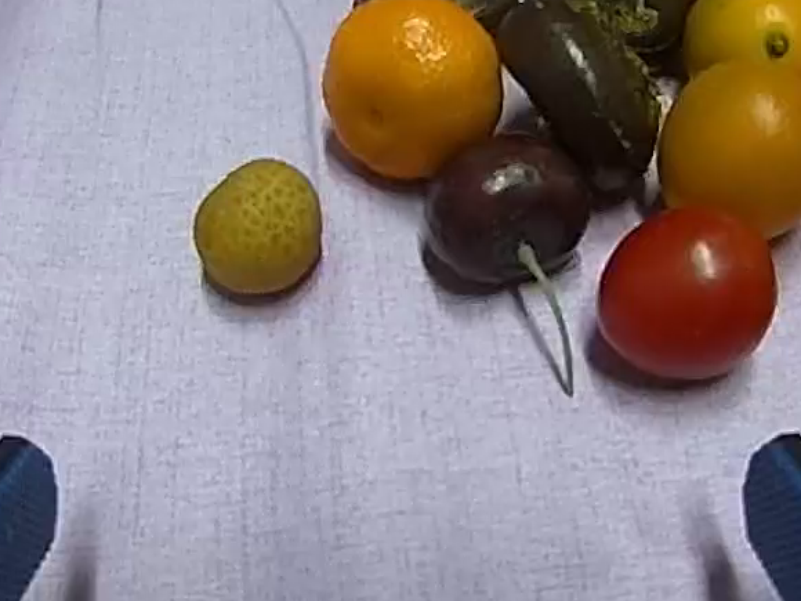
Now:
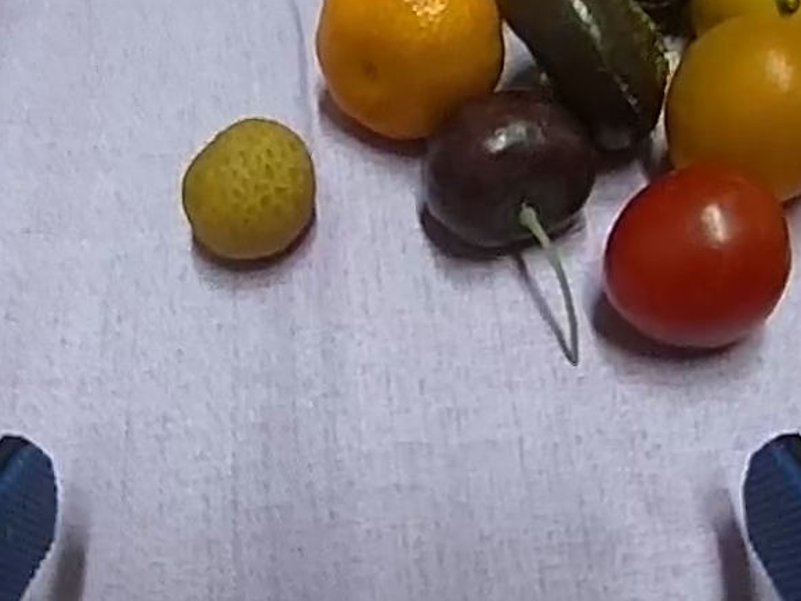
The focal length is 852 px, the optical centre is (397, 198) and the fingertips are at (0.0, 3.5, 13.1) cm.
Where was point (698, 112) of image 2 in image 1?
[689, 153]
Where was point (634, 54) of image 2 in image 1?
[628, 99]
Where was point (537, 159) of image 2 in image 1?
[535, 200]
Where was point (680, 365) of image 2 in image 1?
[671, 396]
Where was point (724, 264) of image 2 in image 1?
[713, 299]
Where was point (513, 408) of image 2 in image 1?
[511, 437]
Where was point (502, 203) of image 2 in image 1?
[500, 242]
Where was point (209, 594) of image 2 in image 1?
out of view
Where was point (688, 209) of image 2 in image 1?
[679, 247]
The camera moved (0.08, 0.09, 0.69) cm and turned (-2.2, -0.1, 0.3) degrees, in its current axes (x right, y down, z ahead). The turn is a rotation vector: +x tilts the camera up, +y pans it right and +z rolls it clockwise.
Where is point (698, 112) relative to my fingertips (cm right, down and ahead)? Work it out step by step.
In image 1: (689, 153)
Lens distortion: small
Corrected for the turn = (689, 153) rotated by (2.2, 0.1, -0.3) degrees = (691, 119)
Shift in x = 691 - 698 = -7 px, too small to triangulate
Estimated depth ~ 14.6 cm
Right of the camera ~ 5.4 cm
Down from the camera ~ -1.5 cm
Offset = (right, down, depth) - fingertips = (5.4, -1.5, 14.6) - (0.0, 3.5, 13.1) = (5.4, -5.0, 1.5) cm
Between the fingers? no
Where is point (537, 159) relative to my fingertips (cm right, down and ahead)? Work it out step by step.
In image 1: (535, 200)
Lens distortion: small
Corrected for the turn = (535, 200) rotated by (2.2, 0.1, -0.3) degrees = (537, 167)
Shift in y = 167 - 159 = 8 px, too small to triangulate
Estimated depth ~ 14.5 cm
Right of the camera = (x - centre x) * depth / focal length = (537 - 397) * 14.5 / 852 = 2.4 cm
Down from the camera = (y - centre y) * depth / focal length = (159 - 198) * 14.5 / 852 = -0.7 cm
Offset = (right, down, depth) - fingertips = (2.4, -0.7, 14.5) - (0.0, 3.5, 13.1) = (2.4, -4.2, 1.4) cm
Between the fingers? no
